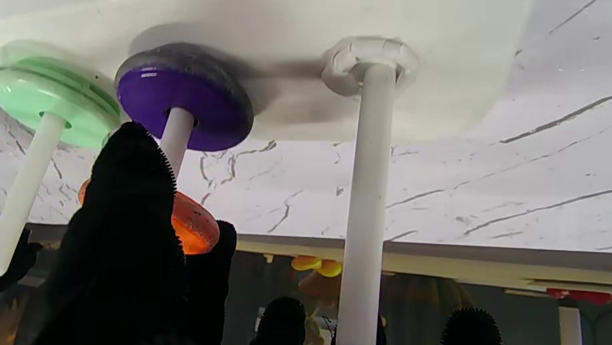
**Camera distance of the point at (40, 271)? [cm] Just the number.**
86.6

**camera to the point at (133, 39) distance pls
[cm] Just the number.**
12.7

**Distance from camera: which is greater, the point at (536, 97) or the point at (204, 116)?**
point at (536, 97)

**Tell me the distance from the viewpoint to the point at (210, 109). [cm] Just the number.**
13.5

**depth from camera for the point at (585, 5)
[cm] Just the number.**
13.8

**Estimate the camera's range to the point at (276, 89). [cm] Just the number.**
14.1

